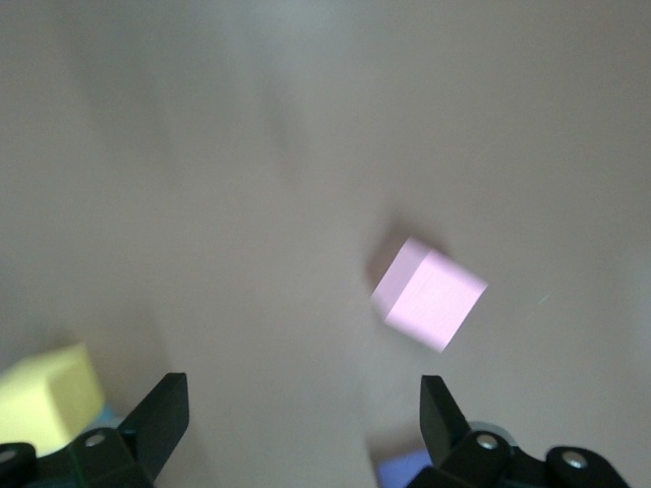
The yellow block near (x=51, y=393) is placed, relative to the pink block near (x=425, y=295), to the left in this shot.
The way the pink block near (x=425, y=295) must go, vertically in the frame, to land at the yellow block near (x=51, y=393) is down.
